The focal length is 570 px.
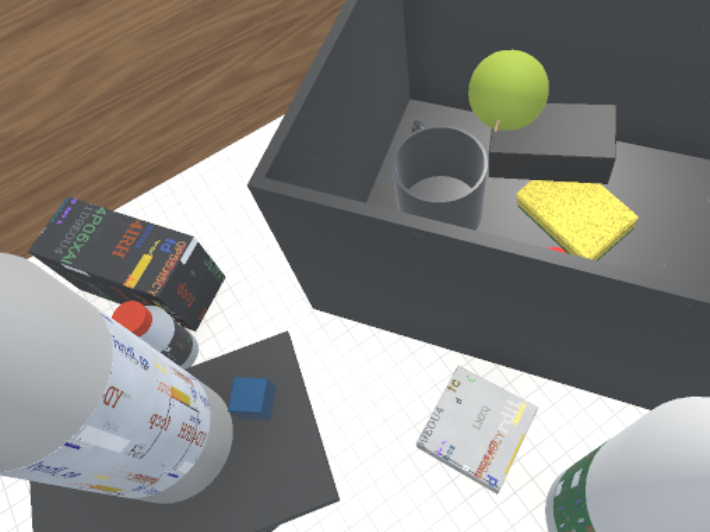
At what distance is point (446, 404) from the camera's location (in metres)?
0.500

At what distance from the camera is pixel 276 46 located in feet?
3.403

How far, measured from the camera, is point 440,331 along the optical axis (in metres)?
0.512

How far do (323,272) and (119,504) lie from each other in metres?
0.224

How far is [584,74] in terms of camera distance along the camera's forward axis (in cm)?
56.5

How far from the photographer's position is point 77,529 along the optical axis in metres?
0.359

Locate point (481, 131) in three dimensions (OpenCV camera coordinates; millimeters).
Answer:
(148, -156, 657)

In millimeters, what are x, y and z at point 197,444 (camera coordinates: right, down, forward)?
(-87, 99, 322)

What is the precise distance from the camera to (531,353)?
48.0 cm

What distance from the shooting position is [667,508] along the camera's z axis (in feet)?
0.794

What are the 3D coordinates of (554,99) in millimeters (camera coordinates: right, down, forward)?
(217, -181, 609)

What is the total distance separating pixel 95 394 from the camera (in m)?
0.230

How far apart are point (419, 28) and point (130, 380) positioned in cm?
48.2

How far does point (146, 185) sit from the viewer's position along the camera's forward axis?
1115 mm

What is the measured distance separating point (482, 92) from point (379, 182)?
22.0 cm

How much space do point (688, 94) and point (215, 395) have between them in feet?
1.678
